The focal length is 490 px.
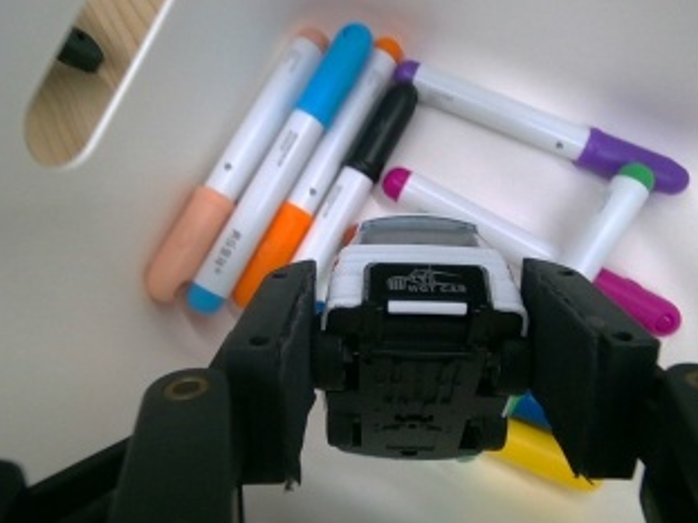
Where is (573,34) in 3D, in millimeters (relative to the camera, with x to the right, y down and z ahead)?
(86, -86, 180)

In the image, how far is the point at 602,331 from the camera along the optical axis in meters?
0.071

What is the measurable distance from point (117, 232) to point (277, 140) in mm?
74

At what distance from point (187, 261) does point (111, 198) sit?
0.142ft

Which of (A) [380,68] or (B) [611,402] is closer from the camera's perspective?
(B) [611,402]

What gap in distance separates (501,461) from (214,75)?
7.39 inches

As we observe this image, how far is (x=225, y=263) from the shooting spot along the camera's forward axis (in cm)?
19.3

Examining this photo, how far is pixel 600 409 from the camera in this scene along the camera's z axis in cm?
7.0

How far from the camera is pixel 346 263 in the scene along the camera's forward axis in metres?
0.107

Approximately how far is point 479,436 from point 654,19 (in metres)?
0.152

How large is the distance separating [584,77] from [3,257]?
0.211 metres

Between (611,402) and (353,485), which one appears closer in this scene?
(611,402)

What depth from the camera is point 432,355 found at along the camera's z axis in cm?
9.1

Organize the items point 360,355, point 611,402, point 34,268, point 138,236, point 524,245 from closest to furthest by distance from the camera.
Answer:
point 611,402, point 360,355, point 34,268, point 138,236, point 524,245

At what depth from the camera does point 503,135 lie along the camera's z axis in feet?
0.738

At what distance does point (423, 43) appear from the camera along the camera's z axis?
22.2 centimetres

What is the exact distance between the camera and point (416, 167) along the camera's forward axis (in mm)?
226

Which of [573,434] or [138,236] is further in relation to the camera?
[138,236]

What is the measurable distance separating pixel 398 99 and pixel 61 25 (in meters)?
0.133

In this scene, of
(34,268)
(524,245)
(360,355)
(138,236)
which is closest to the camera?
(360,355)

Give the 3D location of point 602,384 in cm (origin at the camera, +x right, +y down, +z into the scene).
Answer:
(3.7, 1.8, 6.9)

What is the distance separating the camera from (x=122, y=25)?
0.250 metres

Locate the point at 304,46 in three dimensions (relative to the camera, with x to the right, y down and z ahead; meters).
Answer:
(-0.019, -0.094, 0.213)
